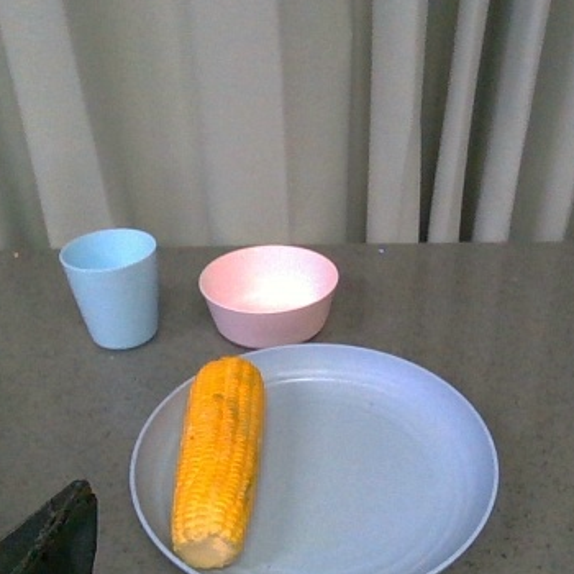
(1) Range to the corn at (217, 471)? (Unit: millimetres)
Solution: 365 mm
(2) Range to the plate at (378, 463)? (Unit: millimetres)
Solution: 427 mm
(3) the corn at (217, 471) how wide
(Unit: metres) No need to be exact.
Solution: 0.04 m
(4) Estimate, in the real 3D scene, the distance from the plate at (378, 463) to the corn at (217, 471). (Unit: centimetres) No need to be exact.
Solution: 11 cm
